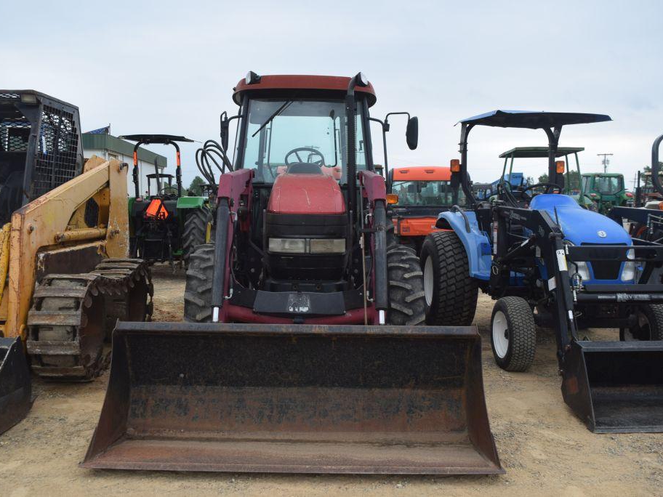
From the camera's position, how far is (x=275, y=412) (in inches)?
135

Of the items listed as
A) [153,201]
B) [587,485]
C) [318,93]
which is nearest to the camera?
[587,485]

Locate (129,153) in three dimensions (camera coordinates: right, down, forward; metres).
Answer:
(-11.38, -5.35, 32.57)

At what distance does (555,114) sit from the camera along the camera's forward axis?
598cm

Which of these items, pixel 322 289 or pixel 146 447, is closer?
pixel 146 447

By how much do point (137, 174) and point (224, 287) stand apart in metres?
6.76

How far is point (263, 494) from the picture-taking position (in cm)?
289

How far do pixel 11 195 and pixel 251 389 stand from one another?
3193 millimetres

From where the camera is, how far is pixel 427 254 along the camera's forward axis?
665 cm

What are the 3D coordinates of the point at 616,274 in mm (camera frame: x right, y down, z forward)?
(2344, 213, 4861)

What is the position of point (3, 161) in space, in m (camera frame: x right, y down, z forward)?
(-3.08, -0.82, 5.39)

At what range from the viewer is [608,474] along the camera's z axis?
10.6 feet

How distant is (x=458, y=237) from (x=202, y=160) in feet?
9.83

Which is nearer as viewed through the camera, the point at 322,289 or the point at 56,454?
the point at 56,454

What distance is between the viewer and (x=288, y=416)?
3420mm

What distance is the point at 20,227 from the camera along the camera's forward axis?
4.05 metres

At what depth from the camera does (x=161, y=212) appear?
9930 mm

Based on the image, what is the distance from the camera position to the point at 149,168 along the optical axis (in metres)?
37.7

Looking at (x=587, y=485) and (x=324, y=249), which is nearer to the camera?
(x=587, y=485)

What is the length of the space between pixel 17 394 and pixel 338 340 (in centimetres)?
210

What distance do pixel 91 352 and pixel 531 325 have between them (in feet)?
11.7

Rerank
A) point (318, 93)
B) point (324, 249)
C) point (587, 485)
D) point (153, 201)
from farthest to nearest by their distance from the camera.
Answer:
point (153, 201) → point (318, 93) → point (324, 249) → point (587, 485)

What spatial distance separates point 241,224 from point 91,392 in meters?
1.73
